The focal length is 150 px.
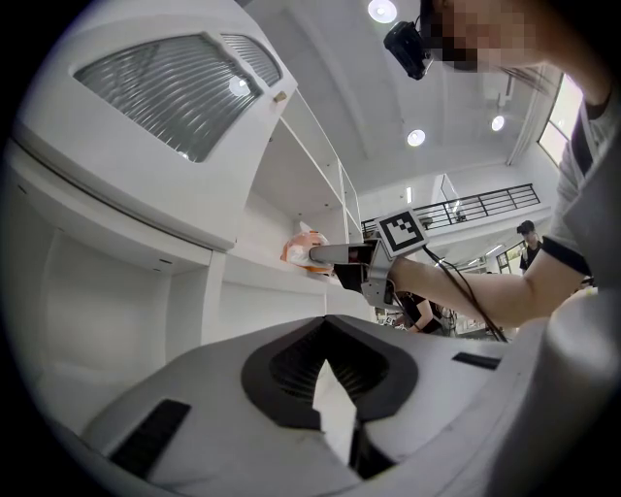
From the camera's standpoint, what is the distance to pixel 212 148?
11.4cm

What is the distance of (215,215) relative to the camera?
115mm

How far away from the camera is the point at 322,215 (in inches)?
22.28

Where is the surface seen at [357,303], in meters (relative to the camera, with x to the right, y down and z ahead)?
(0.209, 0.275, 0.672)

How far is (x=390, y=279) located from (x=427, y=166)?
3512 millimetres

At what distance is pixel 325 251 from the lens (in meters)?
0.25

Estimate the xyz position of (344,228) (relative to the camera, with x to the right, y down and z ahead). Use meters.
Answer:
(0.107, -0.065, 0.509)

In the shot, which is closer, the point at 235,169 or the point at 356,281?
the point at 235,169

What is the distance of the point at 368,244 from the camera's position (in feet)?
0.76

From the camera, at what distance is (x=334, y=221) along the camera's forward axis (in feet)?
1.75

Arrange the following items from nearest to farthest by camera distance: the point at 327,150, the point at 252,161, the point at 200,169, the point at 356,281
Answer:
the point at 200,169, the point at 252,161, the point at 356,281, the point at 327,150

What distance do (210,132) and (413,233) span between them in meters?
0.28

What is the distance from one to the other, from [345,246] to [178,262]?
22.4 cm

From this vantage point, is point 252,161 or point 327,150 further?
point 327,150

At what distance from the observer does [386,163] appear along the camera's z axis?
257.2 centimetres

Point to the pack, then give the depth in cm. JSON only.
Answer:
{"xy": [300, 249], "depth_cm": 26.9}

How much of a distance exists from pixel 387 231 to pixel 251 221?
1.303 ft

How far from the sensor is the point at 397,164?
2493 millimetres
